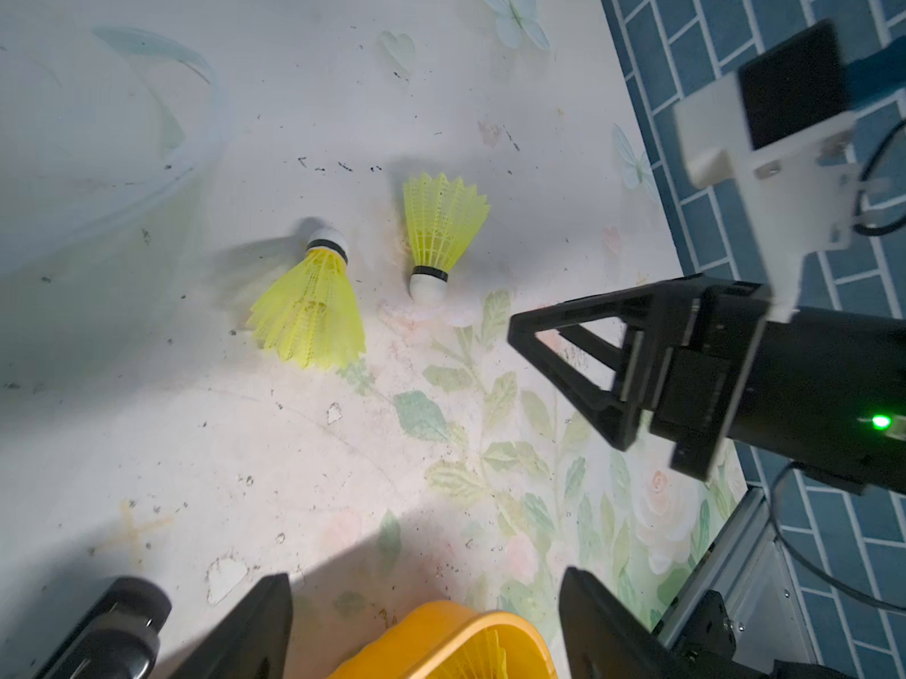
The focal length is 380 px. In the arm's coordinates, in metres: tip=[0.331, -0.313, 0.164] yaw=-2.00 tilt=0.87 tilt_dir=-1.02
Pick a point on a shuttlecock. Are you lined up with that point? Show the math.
Shuttlecock: pixel (458, 213)
Spot straight below the gripper: (282, 505)
Offset right in the picture ≈ 0.100 m
Offset up in the picture ≈ 0.185 m
Picture right, in the arm's axes = (cos(yaw), sin(yaw)) = (cos(-2.00), sin(-2.00)) = (-0.416, -0.909)
Picture up, in the arm's axes = (-sin(yaw), cos(yaw)) = (0.909, -0.416)
Move = offset right × picture right + offset up × picture up = 0.100 × (-0.416, -0.909) + 0.185 × (0.909, -0.416) = (0.127, -0.168) m
New position = tip + move = (0.331, -0.313) + (0.127, -0.168) = (0.458, -0.481) m
Length of the move = √(0.127² + (-0.168)²) = 0.211 m
Lined up (within 0.02 m)? 0.211 ≥ 0.02, so no
